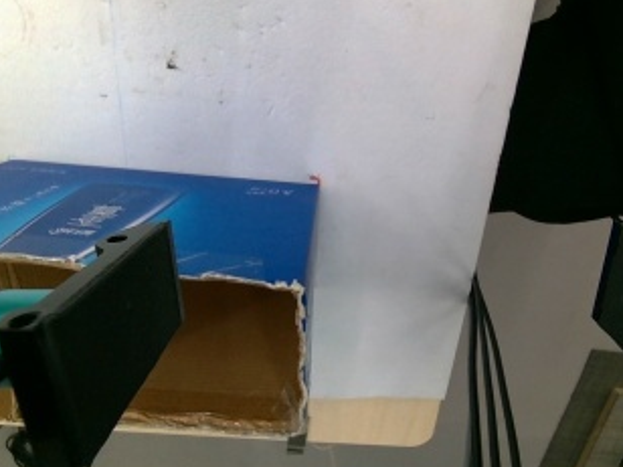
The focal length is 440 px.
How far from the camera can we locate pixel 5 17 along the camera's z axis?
1.052 feet

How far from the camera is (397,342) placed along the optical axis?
41.0 centimetres

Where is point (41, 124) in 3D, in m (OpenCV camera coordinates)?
(-0.203, -0.083, 0.348)

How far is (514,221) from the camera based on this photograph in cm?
100.4

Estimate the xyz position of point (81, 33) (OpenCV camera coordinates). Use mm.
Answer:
(-161, -141, 321)

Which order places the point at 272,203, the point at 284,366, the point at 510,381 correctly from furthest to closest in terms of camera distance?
the point at 510,381 → the point at 272,203 → the point at 284,366

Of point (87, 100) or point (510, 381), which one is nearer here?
point (87, 100)

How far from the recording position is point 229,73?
0.33m

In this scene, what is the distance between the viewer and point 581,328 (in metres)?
1.11

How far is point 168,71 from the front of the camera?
32.8 centimetres

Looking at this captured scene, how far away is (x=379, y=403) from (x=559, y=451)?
118.1 centimetres

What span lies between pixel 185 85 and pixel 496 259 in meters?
0.92

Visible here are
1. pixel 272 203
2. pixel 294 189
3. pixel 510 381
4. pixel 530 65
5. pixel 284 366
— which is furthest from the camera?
pixel 510 381

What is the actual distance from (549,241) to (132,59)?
1002 millimetres

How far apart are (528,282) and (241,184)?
3.135 feet

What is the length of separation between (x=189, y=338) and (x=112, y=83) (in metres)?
0.19

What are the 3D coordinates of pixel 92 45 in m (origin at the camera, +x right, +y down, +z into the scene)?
(-0.155, -0.134, 0.324)

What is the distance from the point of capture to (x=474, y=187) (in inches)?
13.66

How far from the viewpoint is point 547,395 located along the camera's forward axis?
1197 mm

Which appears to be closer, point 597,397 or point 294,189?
point 294,189

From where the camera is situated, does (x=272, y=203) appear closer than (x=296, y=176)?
Yes

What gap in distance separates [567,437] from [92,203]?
57.93 inches

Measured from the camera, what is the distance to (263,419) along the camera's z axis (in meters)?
0.25
